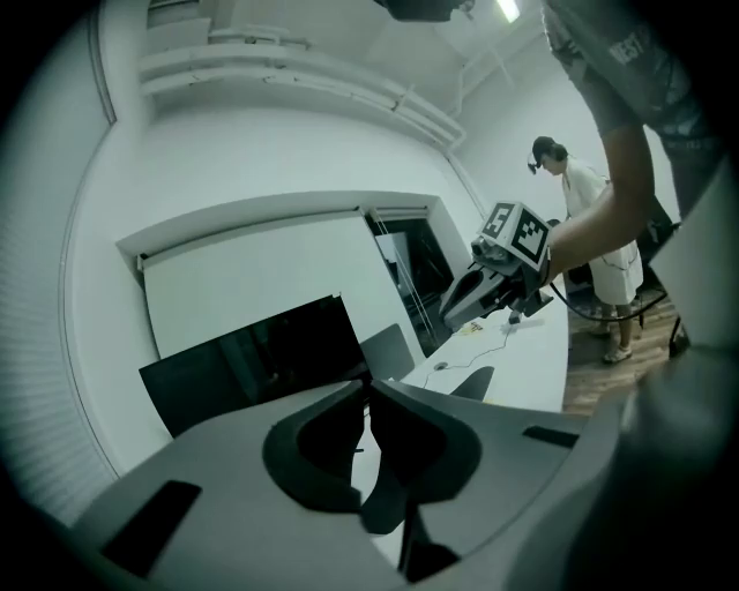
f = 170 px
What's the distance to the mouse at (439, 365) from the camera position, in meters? 0.71 m.
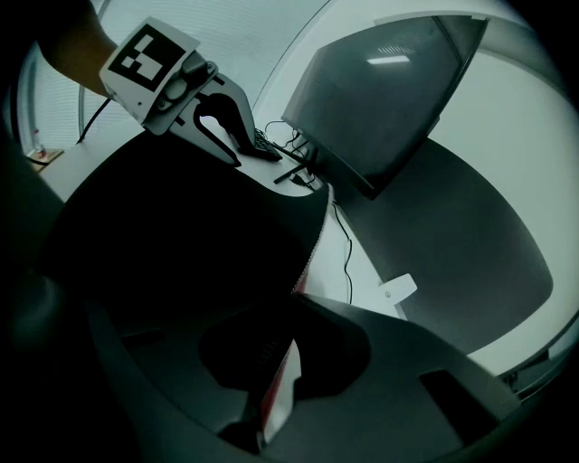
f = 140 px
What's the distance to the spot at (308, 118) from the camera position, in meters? 0.32 m.
